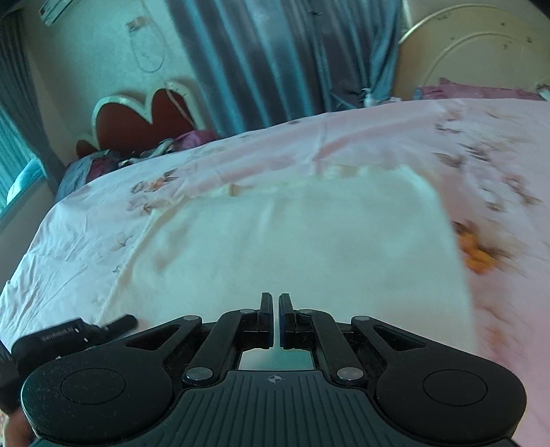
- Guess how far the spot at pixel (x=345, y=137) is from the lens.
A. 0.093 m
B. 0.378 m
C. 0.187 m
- B. 0.378 m
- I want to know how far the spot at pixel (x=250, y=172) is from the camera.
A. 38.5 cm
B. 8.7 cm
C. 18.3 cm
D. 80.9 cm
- A. 38.5 cm
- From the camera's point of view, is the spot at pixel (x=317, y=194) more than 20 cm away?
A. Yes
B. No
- A. Yes
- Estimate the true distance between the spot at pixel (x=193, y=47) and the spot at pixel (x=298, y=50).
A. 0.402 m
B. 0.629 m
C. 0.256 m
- B. 0.629 m
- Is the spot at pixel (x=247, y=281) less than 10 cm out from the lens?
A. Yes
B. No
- B. No
